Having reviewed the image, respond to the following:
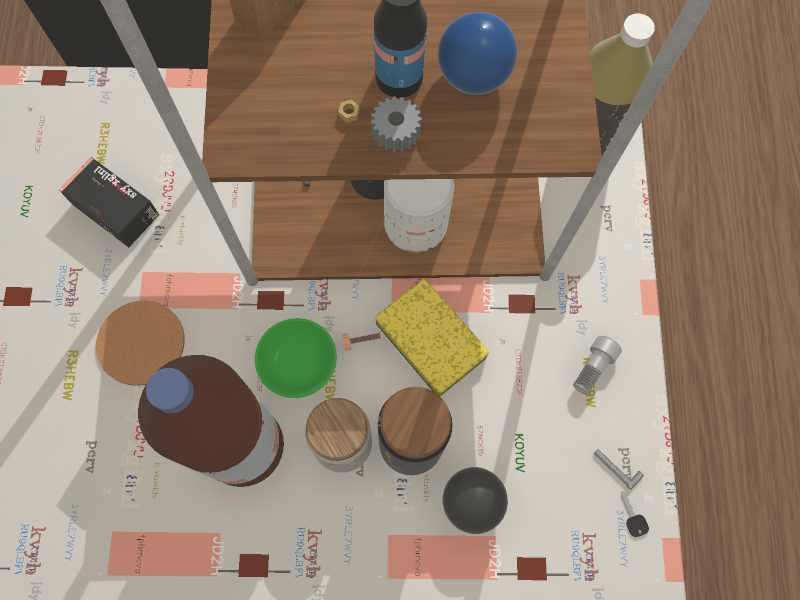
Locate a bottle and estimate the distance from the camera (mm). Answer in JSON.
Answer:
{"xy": [210, 421], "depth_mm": 604}

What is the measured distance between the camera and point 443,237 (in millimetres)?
921

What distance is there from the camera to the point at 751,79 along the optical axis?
1919 mm

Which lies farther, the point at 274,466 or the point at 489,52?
the point at 274,466

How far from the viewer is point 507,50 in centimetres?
64.3

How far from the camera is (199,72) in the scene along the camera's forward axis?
1.002m

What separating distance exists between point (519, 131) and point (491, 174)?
0.048m

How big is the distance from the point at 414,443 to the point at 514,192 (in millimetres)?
368

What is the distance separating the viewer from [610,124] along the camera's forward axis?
88.7 cm

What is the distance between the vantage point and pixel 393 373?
0.887 m

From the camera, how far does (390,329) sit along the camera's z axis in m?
0.876

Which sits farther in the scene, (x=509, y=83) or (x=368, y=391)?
(x=368, y=391)

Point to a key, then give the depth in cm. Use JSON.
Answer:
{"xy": [634, 519], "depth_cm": 83.9}

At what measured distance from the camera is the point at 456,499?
78.8 cm

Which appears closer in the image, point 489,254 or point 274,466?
point 274,466

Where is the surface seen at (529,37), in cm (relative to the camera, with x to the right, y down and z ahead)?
(11.6, -23.6, 71.3)

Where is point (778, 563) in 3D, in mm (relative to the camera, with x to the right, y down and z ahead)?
(753, 525, 1578)

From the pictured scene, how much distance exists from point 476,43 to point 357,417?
35.8cm

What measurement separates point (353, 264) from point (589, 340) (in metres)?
0.283
